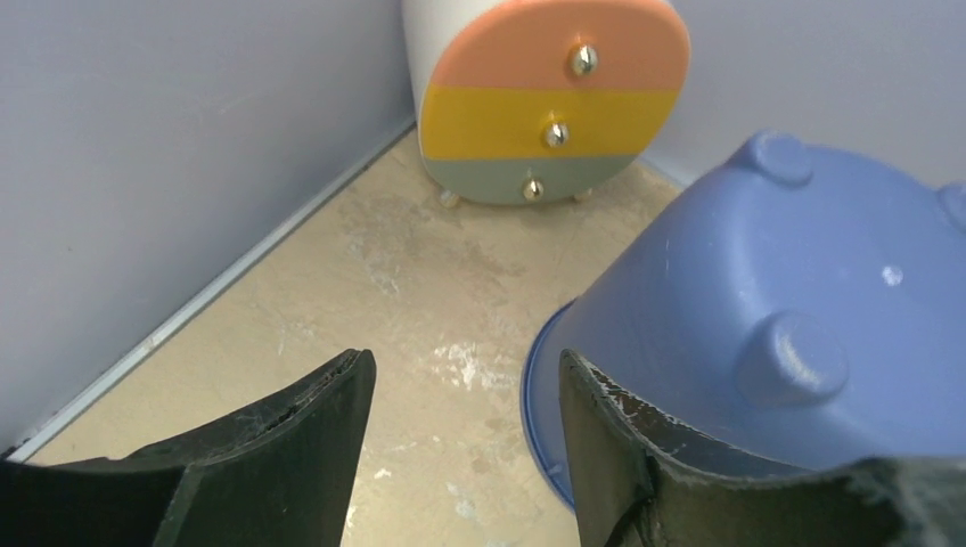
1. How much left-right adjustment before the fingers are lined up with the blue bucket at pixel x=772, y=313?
Right 13.1 cm
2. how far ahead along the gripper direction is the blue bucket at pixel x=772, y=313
~4.9 cm
